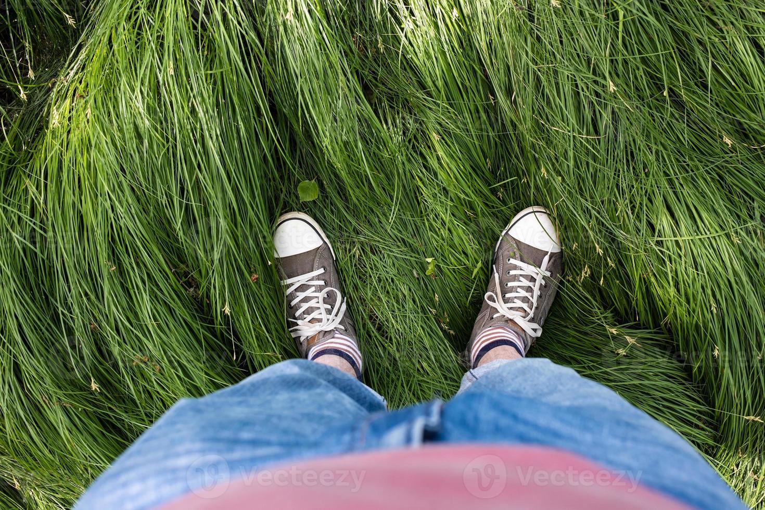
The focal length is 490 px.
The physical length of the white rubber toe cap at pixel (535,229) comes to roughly 82 millimetres.
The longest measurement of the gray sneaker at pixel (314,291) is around 268 millimetres.
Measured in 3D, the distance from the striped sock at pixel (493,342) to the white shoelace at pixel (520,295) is 85 millimetres.
